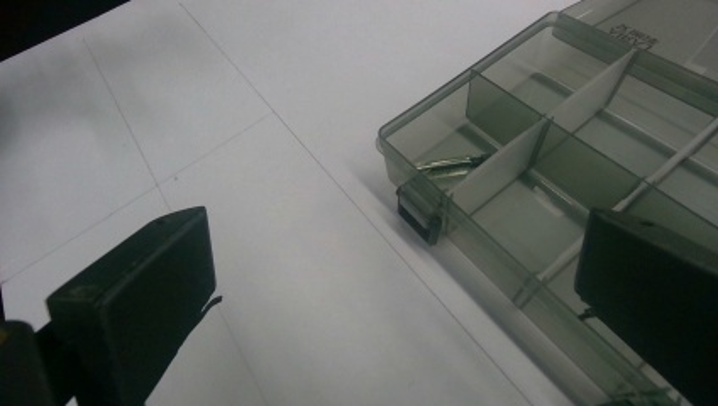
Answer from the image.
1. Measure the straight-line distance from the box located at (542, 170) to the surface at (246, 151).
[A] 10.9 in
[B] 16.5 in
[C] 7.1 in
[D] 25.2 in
C
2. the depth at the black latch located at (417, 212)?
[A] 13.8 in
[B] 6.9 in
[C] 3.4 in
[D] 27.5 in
B
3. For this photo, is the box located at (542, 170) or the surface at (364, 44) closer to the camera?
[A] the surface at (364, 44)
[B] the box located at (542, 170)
B
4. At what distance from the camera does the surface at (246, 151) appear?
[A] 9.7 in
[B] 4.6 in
A
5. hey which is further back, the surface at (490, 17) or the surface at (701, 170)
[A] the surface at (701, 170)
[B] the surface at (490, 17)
B
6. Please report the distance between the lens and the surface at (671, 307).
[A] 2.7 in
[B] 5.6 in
A
